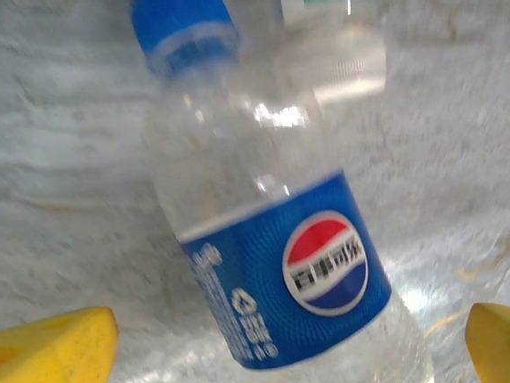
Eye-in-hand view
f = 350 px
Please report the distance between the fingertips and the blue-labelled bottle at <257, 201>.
3 cm.
